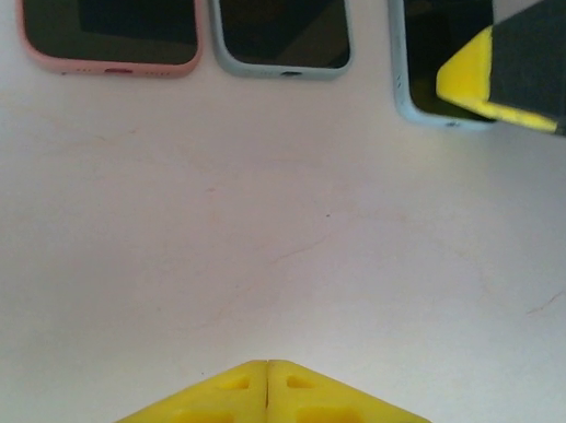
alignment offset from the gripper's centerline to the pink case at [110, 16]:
6.6 cm to the left, then 7.3 cm up
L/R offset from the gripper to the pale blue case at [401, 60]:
7.6 cm to the right
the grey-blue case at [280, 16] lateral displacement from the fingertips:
0.7 cm to the right
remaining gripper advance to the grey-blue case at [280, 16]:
16.4 cm
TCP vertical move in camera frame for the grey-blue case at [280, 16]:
Up
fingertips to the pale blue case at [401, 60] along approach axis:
18.8 cm
